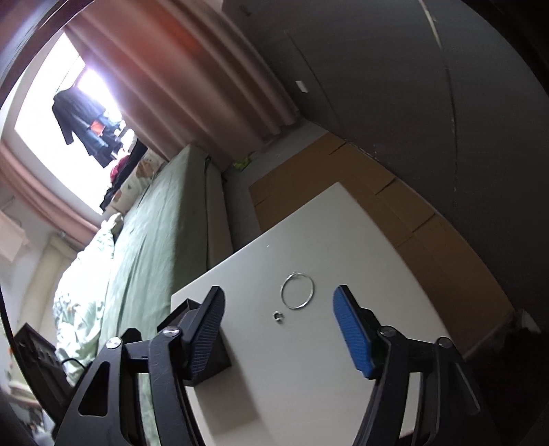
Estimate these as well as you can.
From the viewpoint of this photo, the spot at [433, 284] is 0.498 m away.
The segment joining the spot at [433, 284] and the spot at [131, 263] has a length of 1.131 m.
Comparing how far the spot at [297, 107] and the spot at [430, 251] are from the camera, the farther is the spot at [297, 107].
